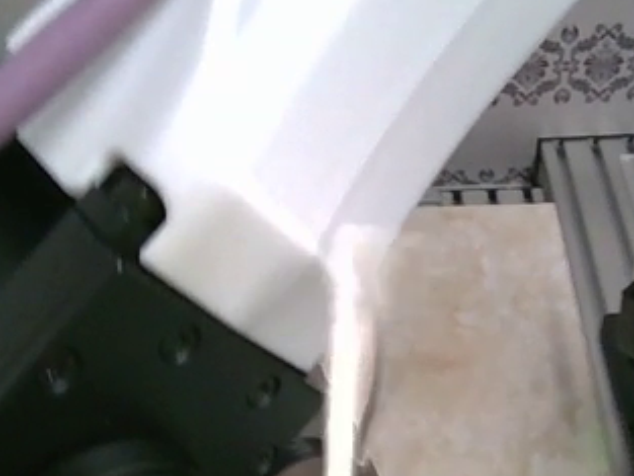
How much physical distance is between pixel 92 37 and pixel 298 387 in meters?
0.063

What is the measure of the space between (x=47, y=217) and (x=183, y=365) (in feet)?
0.092

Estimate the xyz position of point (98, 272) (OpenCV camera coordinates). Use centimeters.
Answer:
(-2.8, 0.4, 10.1)

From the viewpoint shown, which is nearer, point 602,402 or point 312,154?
point 312,154

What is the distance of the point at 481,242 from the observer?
61.2 cm

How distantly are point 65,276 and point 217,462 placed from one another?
4.4 cm

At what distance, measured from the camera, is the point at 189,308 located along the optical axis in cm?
11.0

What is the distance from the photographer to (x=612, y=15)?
62.3 cm

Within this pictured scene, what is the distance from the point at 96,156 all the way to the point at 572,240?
54.1 cm

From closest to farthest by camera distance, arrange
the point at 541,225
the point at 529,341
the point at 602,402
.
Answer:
1. the point at 602,402
2. the point at 529,341
3. the point at 541,225

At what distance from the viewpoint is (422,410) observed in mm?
499

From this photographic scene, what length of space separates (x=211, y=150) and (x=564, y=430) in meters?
0.424

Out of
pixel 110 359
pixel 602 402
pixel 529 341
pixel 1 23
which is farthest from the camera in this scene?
pixel 1 23

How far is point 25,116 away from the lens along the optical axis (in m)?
0.104

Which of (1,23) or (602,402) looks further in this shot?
(1,23)

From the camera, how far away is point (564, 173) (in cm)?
66.5

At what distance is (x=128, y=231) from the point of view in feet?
0.344

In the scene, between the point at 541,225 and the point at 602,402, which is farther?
the point at 541,225

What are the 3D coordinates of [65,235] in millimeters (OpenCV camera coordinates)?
(-33, 0, 106)

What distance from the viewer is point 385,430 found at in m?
0.491

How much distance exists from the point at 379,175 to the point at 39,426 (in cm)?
6.2

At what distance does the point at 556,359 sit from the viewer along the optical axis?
0.518 metres

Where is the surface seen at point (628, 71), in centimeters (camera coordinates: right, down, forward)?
(25.4, -13.4, 65.3)
